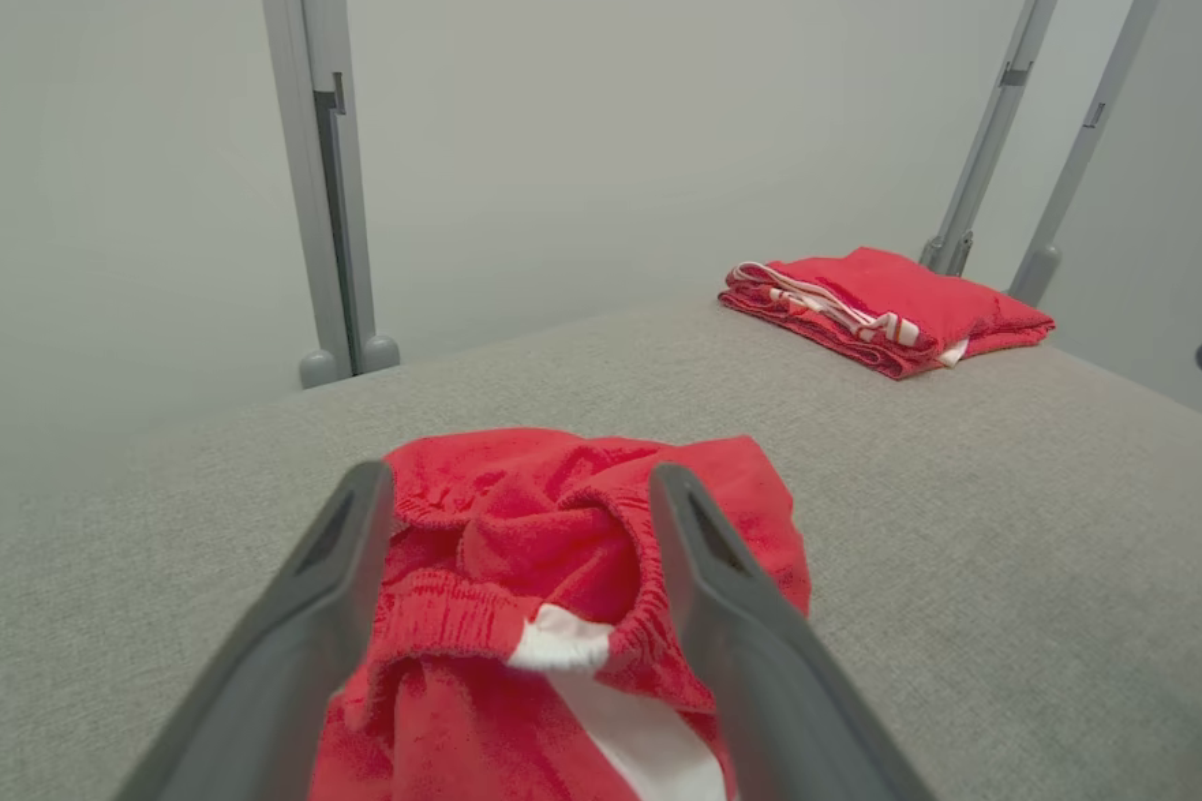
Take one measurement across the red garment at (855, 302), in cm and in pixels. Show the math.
True span ≈ 18.6 cm
Edges: (745, 263), (990, 350)
Span in pixels = √((990 − 745)² + (350 − 263)²) = 260 px
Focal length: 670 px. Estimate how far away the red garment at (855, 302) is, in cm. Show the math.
Distance from the camera = focal length × true span ÷ span in pixels = 670 × 18.6 ÷ 260 = 47.9 cm
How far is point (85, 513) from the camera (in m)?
0.32
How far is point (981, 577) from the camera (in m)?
0.29
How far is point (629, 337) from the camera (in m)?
0.48
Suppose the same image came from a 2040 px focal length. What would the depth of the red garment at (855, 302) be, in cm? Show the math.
Distance from the camera = focal length × true span ÷ span in pixels = 2040 × 18.6 ÷ 260 = 145.9 cm
